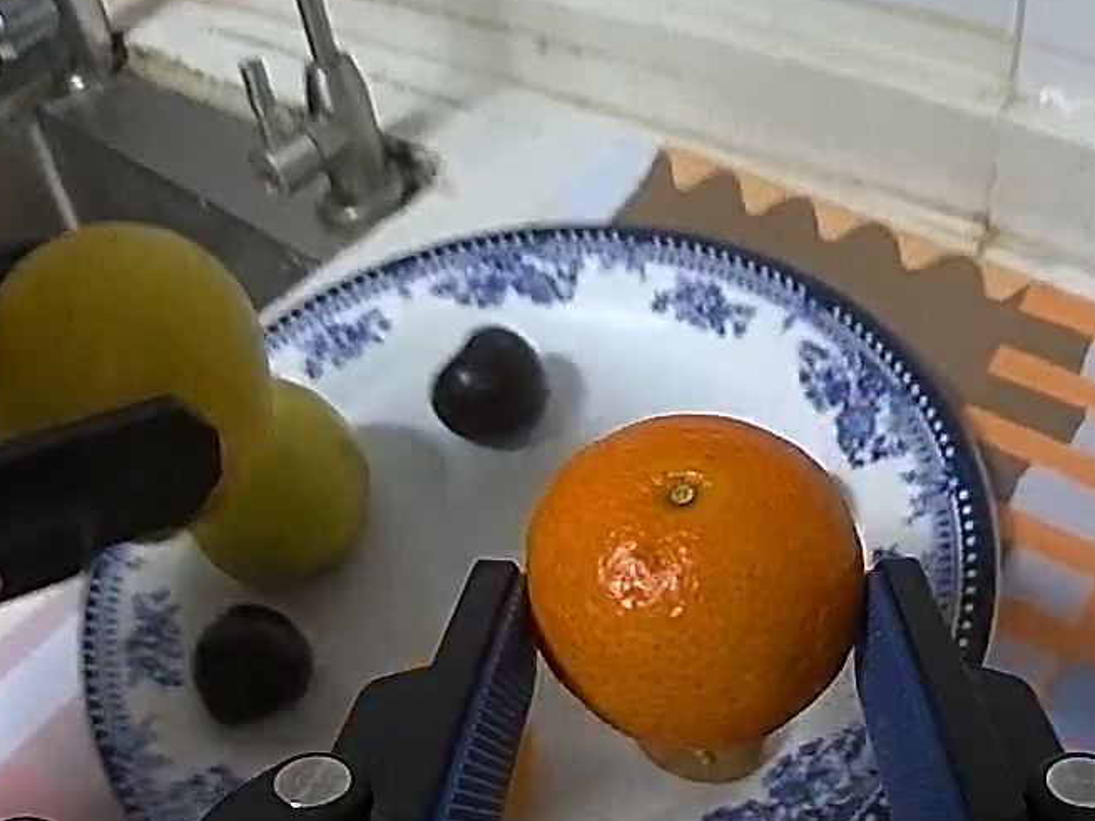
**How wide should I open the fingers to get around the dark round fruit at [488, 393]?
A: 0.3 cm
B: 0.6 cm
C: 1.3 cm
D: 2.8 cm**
D: 2.8 cm

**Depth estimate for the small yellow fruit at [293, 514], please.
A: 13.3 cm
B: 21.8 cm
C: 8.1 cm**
B: 21.8 cm

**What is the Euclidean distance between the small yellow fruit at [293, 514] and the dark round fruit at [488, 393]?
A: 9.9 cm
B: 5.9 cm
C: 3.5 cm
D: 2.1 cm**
B: 5.9 cm

